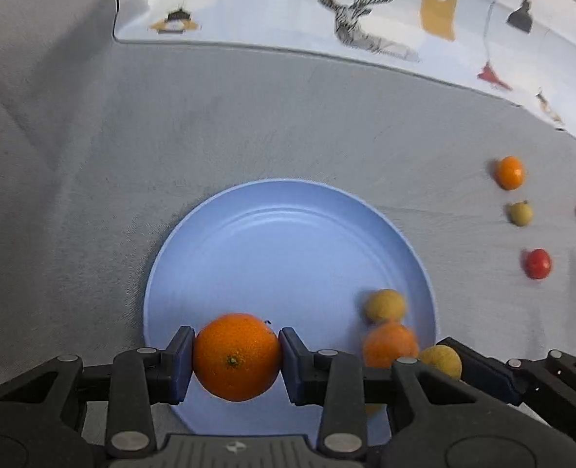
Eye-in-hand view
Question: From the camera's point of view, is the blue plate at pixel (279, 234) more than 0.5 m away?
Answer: no

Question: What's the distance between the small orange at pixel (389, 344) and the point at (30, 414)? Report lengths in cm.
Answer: 19.9 cm

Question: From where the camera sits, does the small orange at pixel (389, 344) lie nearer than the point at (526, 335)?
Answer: yes

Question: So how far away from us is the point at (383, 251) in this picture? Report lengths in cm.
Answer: I'd say 26.2 cm.

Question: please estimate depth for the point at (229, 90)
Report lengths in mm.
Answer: Around 332 mm.

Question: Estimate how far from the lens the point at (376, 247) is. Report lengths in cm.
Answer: Roughly 26.3 cm.

